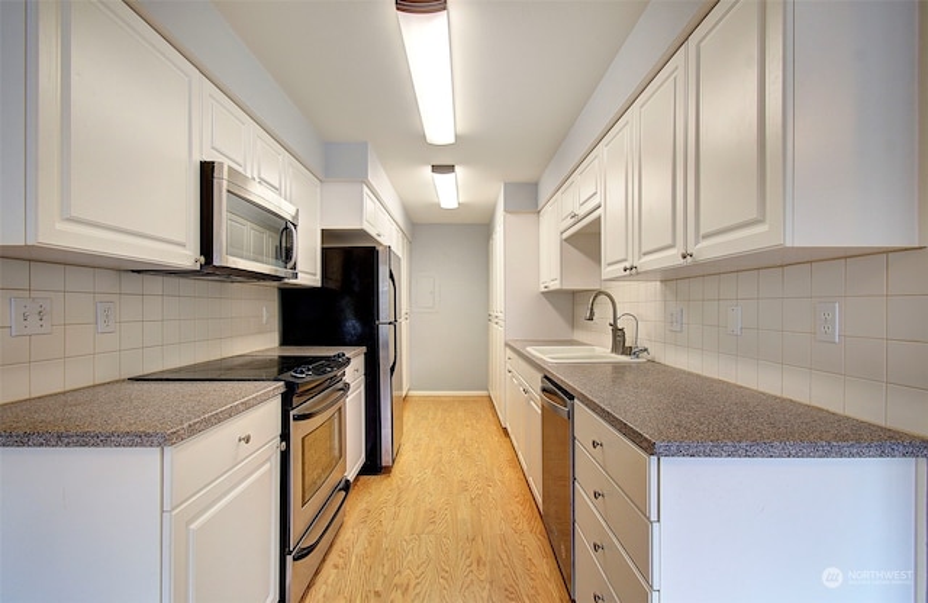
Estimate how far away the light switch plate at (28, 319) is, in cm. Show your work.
Edges: (10, 317), (52, 317)
Real size ≈ 13.0 cm
Size in the image = 52 − 10 = 42 px
Focal length ≈ 420 px
Distance from the camera = focal length × real size ÷ size in the image = 420 × 13.0 ÷ 42 = 130.0 cm
